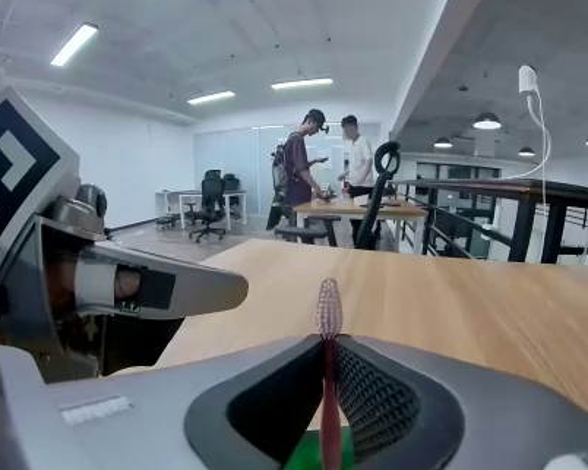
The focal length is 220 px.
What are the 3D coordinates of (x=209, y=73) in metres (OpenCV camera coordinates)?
(-1.976, -3.489, 4.132)

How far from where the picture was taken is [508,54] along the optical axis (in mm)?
1705

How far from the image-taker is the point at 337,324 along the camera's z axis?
106 mm

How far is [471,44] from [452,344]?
3.959m

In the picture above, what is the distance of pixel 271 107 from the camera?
15.393ft

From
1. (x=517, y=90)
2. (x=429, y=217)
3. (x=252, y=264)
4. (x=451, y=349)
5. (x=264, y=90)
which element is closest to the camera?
(x=451, y=349)

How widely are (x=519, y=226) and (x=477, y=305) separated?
1.561ft

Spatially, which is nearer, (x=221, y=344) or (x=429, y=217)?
(x=221, y=344)

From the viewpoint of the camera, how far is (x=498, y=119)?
241.5 cm

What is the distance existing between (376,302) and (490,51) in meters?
4.138

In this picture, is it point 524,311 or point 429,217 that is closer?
point 524,311

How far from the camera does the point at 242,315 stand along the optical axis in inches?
14.03

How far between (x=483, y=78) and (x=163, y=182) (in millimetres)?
7205

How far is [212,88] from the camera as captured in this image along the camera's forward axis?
4.818m

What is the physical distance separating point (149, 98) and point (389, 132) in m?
5.373

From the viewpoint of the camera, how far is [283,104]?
4.598 metres

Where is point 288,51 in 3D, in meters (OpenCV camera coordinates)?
(-0.204, -3.312, 3.306)

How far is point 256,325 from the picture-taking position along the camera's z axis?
331 mm

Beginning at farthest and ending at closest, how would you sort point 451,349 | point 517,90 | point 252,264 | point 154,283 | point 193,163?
point 193,163 > point 517,90 > point 252,264 > point 451,349 > point 154,283

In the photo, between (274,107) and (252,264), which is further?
(274,107)

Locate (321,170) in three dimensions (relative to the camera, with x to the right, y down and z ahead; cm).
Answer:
(58.9, -145.2, 480.4)

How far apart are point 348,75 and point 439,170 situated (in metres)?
3.094

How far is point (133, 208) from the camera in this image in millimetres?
4544
